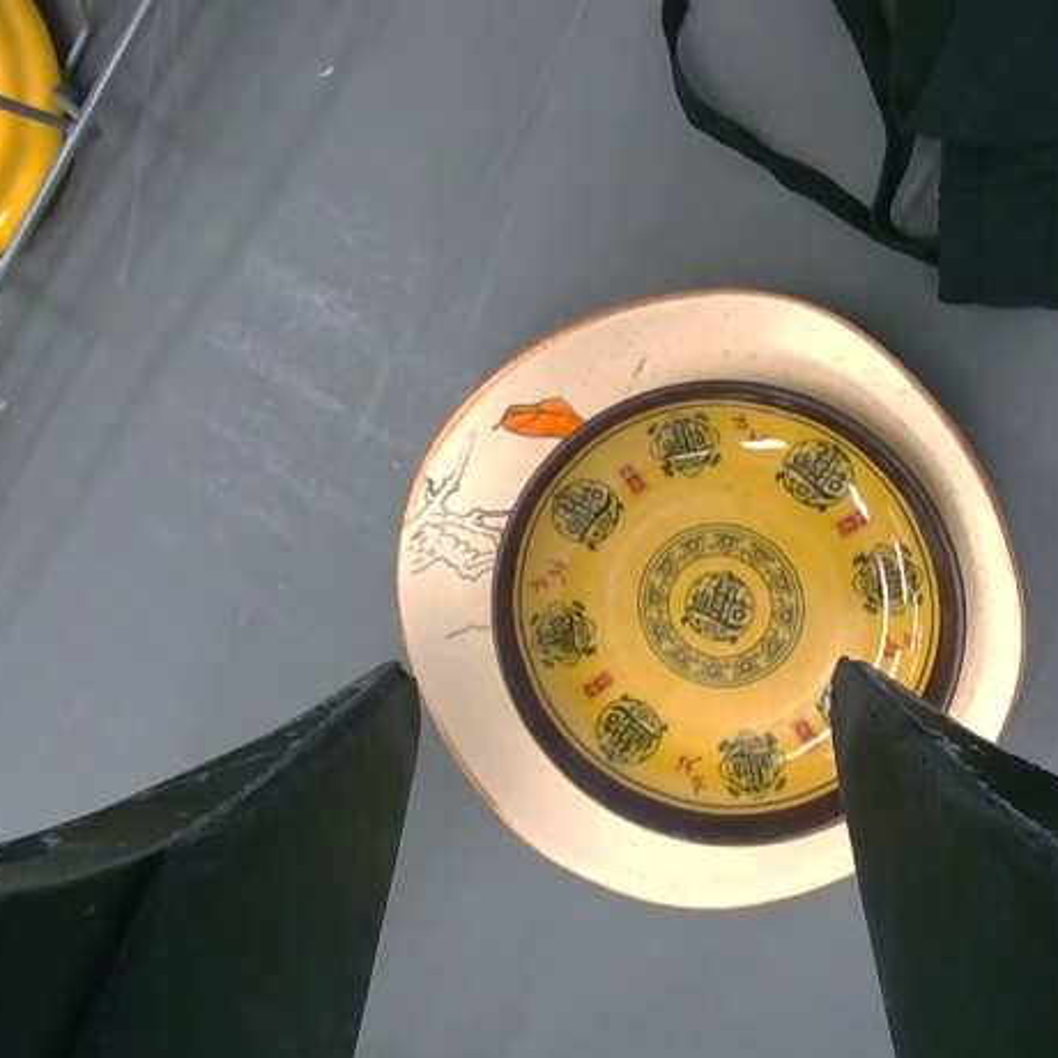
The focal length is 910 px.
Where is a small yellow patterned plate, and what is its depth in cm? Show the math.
Position in the image: (716, 603)
Edges: (566, 771), (875, 443)
Span in pixels = sqrt((875 - 566)^2 + (771 - 443)^2) = 451 px
Real span ≈ 14.9 cm
Distance = focal length * real span / span in pixels = 910 * 14.9 / 451 = 30.1 cm
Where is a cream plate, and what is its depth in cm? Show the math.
Position in the image: (463, 622)
Edges: (488, 802), (919, 384)
Span in pixels = sqrt((919 - 488)^2 + (802 - 384)^2) = 600 px
Real span ≈ 19.8 cm
Distance = focal length * real span / span in pixels = 910 * 19.8 / 600 = 30.0 cm
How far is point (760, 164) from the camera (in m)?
0.297
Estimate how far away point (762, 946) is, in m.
0.344
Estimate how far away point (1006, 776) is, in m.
0.097
